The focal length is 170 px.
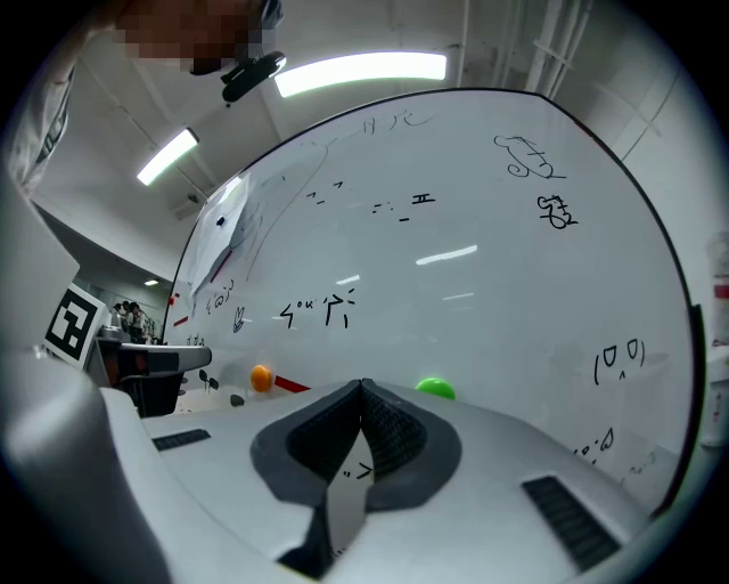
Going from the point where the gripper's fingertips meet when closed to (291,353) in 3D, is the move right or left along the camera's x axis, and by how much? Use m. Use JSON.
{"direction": "left", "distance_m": 0.068}

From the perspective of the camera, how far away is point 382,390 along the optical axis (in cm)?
9.2

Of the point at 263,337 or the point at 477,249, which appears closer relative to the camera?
the point at 477,249

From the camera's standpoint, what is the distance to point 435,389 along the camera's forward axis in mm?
105

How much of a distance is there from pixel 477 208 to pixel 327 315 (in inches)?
7.24

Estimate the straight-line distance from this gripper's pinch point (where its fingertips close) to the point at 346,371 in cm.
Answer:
3.8

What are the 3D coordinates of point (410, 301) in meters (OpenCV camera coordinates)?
(0.040, 0.006, 0.140)

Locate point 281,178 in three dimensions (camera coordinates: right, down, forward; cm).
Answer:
(-16.6, -23.7, 29.3)

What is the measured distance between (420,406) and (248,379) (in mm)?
204

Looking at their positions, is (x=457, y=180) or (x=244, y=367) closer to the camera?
(x=457, y=180)

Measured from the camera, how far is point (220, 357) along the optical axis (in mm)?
207

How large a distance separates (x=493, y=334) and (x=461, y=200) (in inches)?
5.27

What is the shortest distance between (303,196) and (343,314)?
0.670 feet

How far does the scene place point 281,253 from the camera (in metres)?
0.21

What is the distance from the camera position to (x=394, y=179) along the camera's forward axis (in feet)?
0.61

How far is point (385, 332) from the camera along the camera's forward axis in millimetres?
140

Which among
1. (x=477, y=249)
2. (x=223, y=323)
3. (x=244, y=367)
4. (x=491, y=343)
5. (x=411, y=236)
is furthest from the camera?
(x=223, y=323)

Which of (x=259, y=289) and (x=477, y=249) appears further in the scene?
(x=259, y=289)

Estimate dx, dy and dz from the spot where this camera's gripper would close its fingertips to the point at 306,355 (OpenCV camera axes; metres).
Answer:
(-0.048, 0.007, 0.052)

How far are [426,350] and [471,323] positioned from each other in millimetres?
41

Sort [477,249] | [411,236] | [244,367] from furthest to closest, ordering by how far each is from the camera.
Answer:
[244,367] > [411,236] > [477,249]

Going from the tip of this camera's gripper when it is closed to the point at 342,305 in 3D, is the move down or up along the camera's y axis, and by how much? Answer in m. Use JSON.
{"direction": "up", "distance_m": 0.043}

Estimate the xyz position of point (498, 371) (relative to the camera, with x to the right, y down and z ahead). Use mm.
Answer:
(100, 57, 101)

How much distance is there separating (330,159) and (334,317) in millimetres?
276

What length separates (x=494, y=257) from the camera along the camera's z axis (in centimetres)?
12.5

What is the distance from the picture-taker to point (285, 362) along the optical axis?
0.17m

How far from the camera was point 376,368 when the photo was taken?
5.25 inches
